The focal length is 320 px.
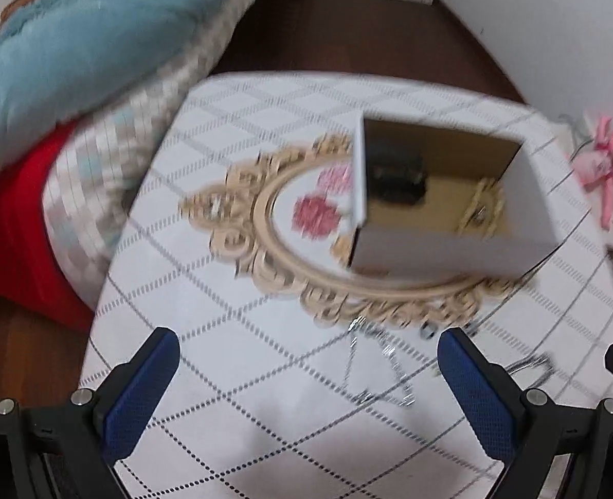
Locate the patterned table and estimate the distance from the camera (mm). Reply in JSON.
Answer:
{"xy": [253, 429], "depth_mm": 207}

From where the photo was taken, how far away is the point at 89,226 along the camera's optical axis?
289mm

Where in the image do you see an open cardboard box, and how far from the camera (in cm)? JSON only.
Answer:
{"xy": [448, 248], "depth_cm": 21.8}

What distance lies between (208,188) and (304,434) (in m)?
0.245

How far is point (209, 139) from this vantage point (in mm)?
341

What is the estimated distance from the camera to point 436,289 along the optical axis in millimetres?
256

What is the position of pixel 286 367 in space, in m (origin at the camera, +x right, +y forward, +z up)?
(-0.015, 0.230, -0.090)

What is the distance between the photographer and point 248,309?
251mm

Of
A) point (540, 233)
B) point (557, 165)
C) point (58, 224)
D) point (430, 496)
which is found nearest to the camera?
point (430, 496)

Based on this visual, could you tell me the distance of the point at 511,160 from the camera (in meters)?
0.274

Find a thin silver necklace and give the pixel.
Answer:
(379, 372)

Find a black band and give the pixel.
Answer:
[394, 176]

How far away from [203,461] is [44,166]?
1.155 ft

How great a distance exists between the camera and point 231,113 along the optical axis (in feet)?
1.187

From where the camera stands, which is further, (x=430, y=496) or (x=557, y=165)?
(x=557, y=165)

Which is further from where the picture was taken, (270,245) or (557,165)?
(557,165)

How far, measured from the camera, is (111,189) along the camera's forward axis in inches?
12.57

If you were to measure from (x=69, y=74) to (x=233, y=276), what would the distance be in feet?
1.052

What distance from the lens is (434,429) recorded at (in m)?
0.203

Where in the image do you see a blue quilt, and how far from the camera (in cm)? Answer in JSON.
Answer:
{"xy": [73, 42], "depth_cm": 25.2}

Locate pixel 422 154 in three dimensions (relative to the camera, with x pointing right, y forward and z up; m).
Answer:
(0.115, 0.286, 0.092)

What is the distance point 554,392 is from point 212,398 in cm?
30.3

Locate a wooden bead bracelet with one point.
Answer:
[484,207]
